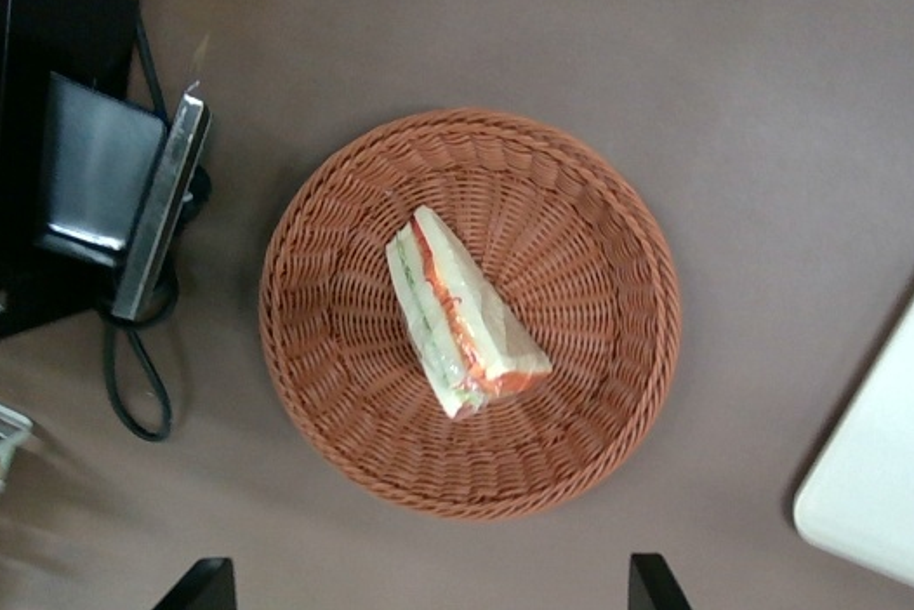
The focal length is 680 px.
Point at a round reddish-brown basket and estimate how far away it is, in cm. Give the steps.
Position in the image: (560, 233)
Opposite edges: (267, 263), (673, 364)
Span in the image = √((673 − 267)² + (364 − 263)²) = 418 px
True span ≈ 28.8 cm
Distance from the camera = focal length × true span / span in the image = 680 × 28.8 / 418 = 46.9 cm
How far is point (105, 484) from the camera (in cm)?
57.6
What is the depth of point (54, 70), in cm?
40.8
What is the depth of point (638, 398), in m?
0.480
